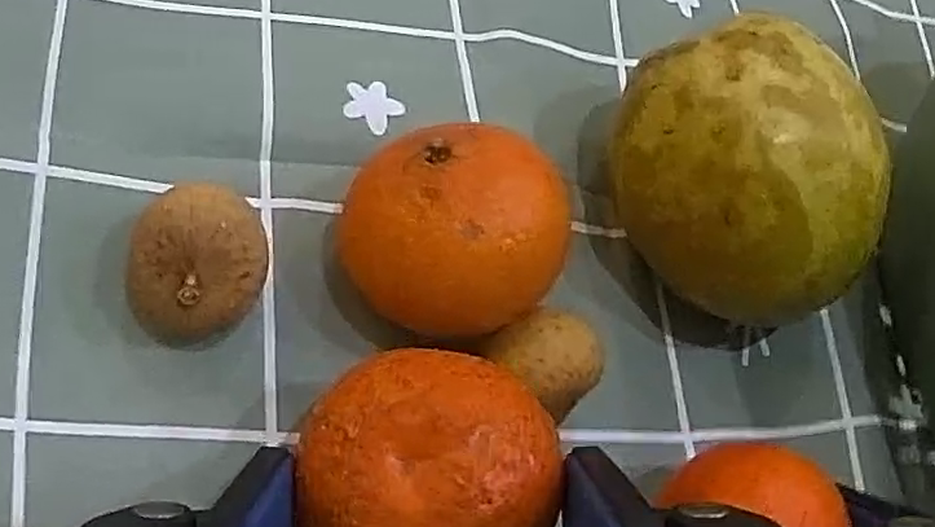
Nudging the small brown fruit at [194, 249] so it sits nearer the image's vertical centre line means moving it which way, left or right?

Right.

Starting your eye at the small orange fruit at [424, 465] in the image and moving it to the small brown fruit at [194, 249], does your gaze move left or right?

Left.

